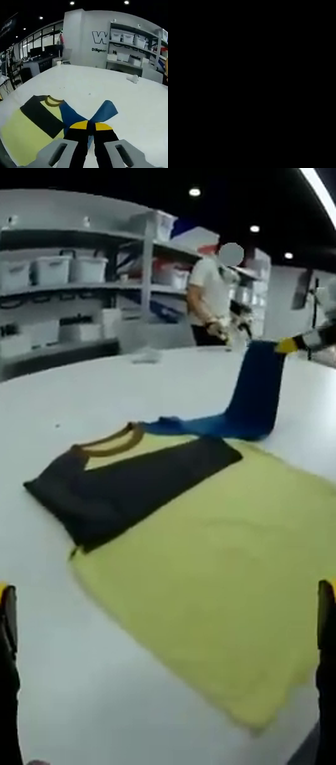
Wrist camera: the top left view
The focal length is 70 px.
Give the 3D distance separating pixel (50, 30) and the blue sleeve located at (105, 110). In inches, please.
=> About 175.0in
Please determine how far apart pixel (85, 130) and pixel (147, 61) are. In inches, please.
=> About 91.9in
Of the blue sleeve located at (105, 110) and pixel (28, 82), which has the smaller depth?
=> The blue sleeve located at (105, 110)
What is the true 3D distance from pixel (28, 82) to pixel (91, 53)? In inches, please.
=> About 90.5in
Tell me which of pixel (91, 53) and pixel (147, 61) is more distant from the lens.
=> Pixel (91, 53)
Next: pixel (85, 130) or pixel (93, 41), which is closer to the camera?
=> Pixel (85, 130)
